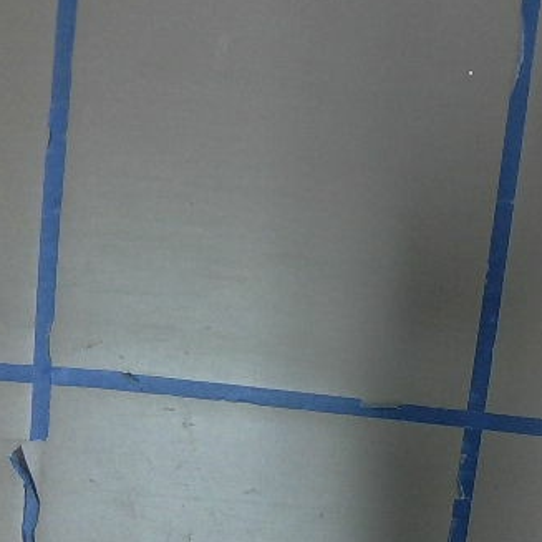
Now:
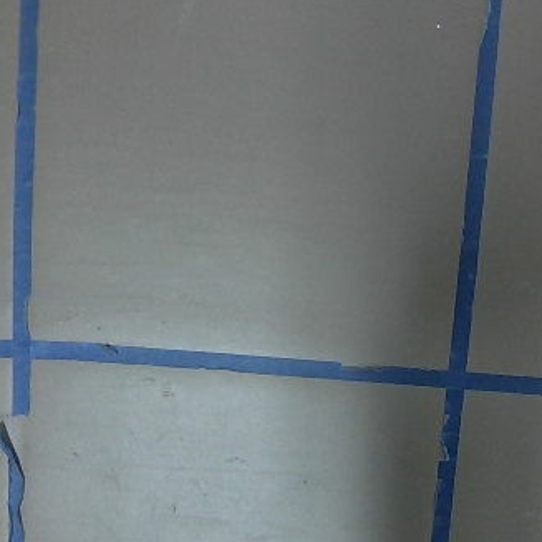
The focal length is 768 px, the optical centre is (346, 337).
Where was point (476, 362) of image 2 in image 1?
[494, 403]
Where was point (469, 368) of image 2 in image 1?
[488, 409]
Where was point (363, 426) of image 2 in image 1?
[381, 463]
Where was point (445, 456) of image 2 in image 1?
[460, 495]
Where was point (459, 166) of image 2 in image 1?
[486, 210]
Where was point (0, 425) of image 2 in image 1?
[18, 449]
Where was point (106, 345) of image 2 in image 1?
[128, 374]
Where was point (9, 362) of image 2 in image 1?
[28, 387]
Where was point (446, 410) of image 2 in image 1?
[463, 449]
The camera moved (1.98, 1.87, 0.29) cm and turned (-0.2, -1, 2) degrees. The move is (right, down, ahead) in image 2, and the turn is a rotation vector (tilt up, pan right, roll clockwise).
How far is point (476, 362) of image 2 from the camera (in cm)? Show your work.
In image 1: (494, 403)
Lens distortion: small
Corrected for the turn = (494, 403) rotated by (0.2, 1, -2) degrees = (510, 395)
Disparity in x = 510 - 476 = 34 px
Pixels from centre = 510 - 346 = 164 px
Depth = (focal length · move right - pixels from centre · move ahead) / disparity = (768 · 1.98 - 164 · 0.29) / 34 = (1520.64 - 47.56) / 34 = 1473.08 / 34 = 43.3 cm
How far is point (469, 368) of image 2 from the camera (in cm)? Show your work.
In image 1: (488, 409)
Lens distortion: small
Corrected for the turn = (488, 409) rotated by (0.2, 1, -2) degrees = (504, 401)
Disparity in x = 504 - 469 = 35 px
Pixels from centre = 504 - 346 = 158 px
Depth = (focal length · move right - pixels from centre · move ahead) / disparity = (768 · 1.98 - 158 · 0.29) / 35 = (1520.64 - 45.82) / 35 = 1474.82 / 35 = 42.1 cm
